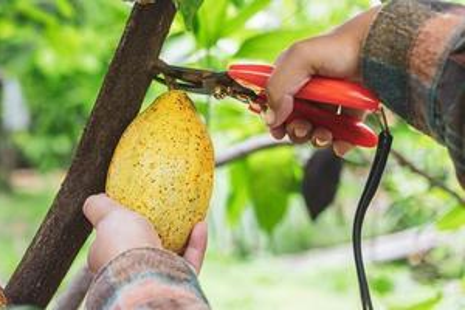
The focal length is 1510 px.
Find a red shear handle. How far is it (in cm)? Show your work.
Pixel: (312, 87)
Edges: (228, 70), (378, 103)
Span in the image = √((378 − 228)² + (103 − 70)²) = 154 px
Real span ≈ 12.8 cm
Distance = focal length × real span / span in the image = 1510 × 12.8 / 154 = 125.5 cm
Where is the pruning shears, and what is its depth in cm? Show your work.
Pixel: (304, 98)
Edges: (157, 67), (378, 109)
Span in the image = √((378 − 157)² + (109 − 67)²) = 225 px
Real span ≈ 19.6 cm
Distance = focal length × real span / span in the image = 1510 × 19.6 / 225 = 131.5 cm
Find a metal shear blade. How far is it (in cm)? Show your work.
Pixel: (205, 82)
Edges: (158, 70), (258, 96)
Span in the image = √((258 − 158)² + (96 − 70)²) = 103 px
Real span ≈ 9.0 cm
Distance = focal length × real span / span in the image = 1510 × 9.0 / 103 = 131.9 cm
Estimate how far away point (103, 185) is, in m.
1.339
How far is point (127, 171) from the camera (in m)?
1.282
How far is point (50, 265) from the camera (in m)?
1.370
